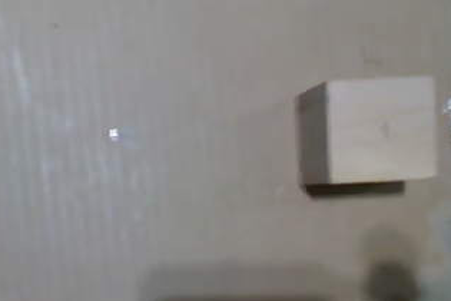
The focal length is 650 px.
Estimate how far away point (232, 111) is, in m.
0.352
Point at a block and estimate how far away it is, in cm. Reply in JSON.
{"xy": [367, 118], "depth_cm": 30.2}
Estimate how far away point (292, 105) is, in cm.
35.3
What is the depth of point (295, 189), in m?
0.352
